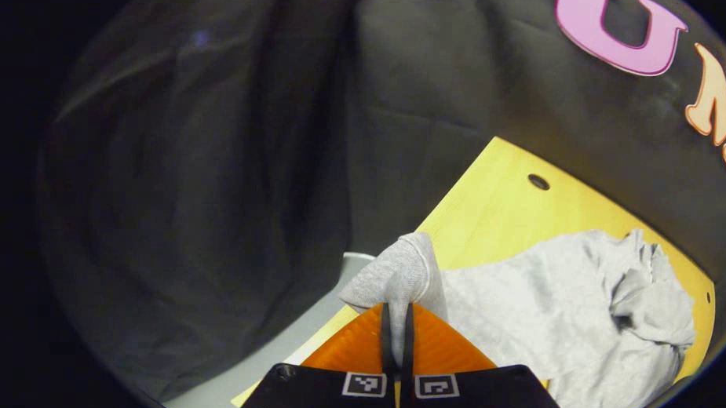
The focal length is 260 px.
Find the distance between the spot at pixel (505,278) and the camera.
0.231 metres

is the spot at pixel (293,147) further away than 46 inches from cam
No

